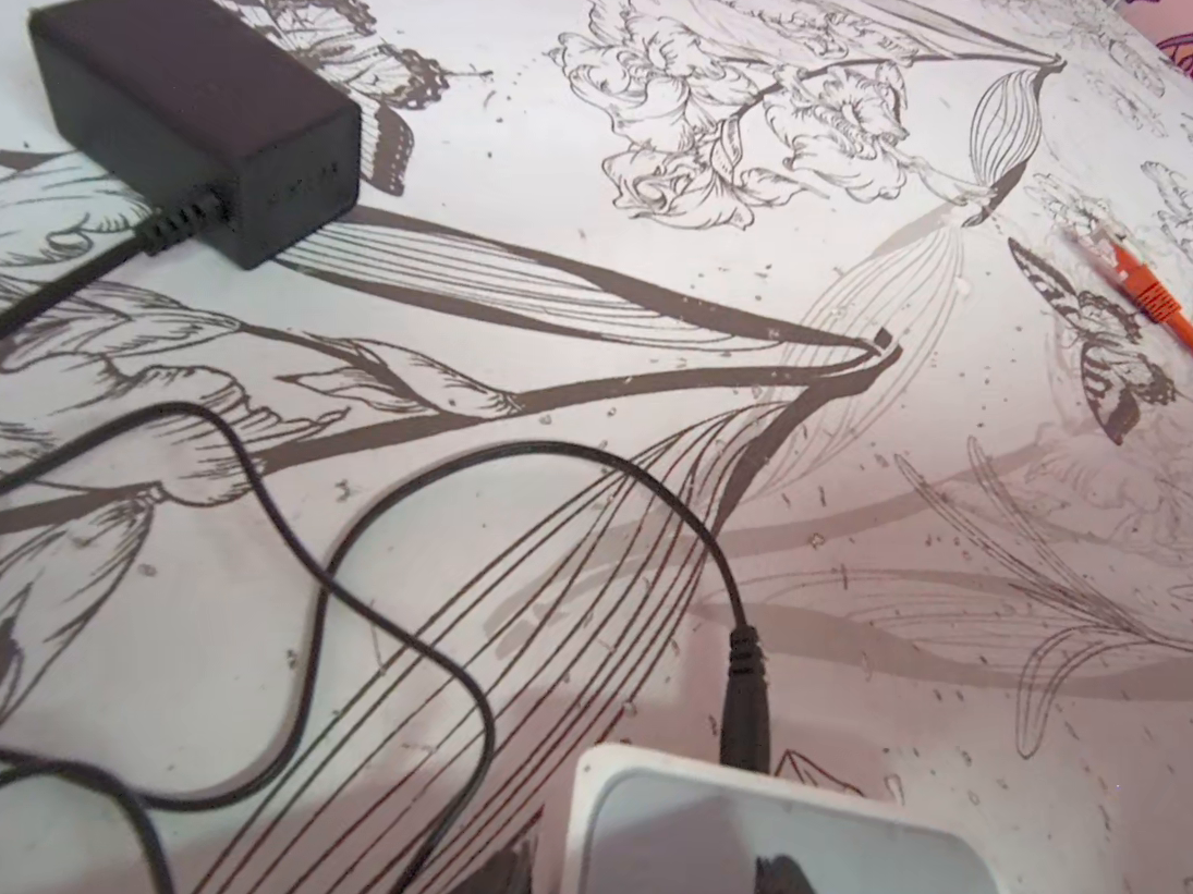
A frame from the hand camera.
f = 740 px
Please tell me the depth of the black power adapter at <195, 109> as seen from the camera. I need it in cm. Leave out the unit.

13.7

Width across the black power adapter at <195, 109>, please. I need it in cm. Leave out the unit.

3.9

